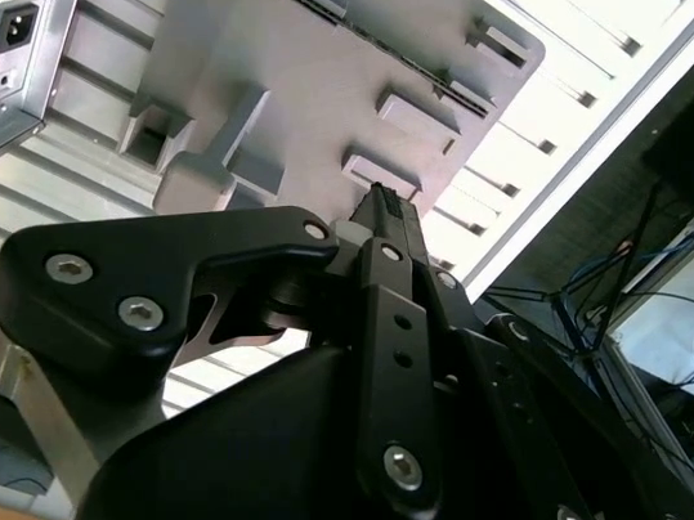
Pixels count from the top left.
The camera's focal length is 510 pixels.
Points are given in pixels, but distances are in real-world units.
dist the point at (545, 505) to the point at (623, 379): 55.2 inches
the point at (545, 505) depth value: 2.7 inches
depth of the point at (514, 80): 12.8 inches
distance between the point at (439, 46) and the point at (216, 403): 11.7 inches
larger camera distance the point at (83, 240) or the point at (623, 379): the point at (623, 379)
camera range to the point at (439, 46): 12.4 inches
